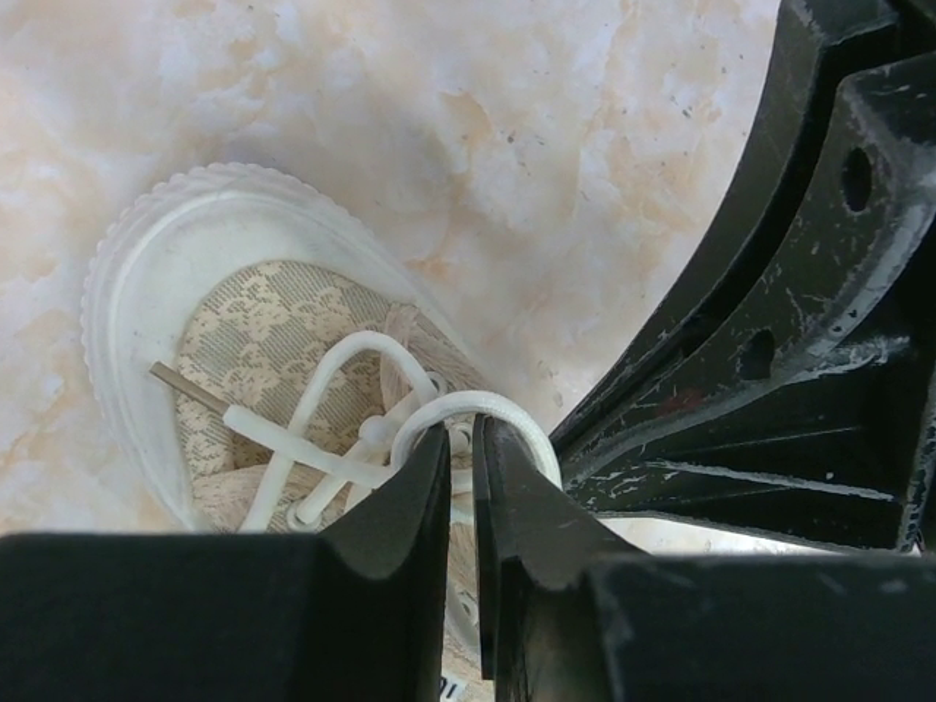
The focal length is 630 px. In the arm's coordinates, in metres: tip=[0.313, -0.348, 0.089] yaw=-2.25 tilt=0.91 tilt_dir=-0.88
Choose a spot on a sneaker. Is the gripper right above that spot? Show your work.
Sneaker: pixel (246, 285)
Where the gripper would land: (469, 433)
Offset right in the picture ≈ -0.052 m
Offset up in the picture ≈ 0.035 m
Picture right, in the arm's axes = (cos(yaw), sin(yaw)) = (cos(-2.25), sin(-2.25)) = (-0.628, -0.778)
Picture up, in the arm's axes = (-sin(yaw), cos(yaw)) = (0.778, -0.628)
Move = offset right × picture right + offset up × picture up = -0.052 × (-0.628, -0.778) + 0.035 × (0.778, -0.628) = (0.060, 0.018) m
Target = tip + move = (0.313, -0.348) + (0.060, 0.018) = (0.373, -0.330) m
Distance to move = √(0.060² + 0.018²) = 0.063 m
Lined up (within 0.02 m)? 0.063 ≥ 0.02, so no
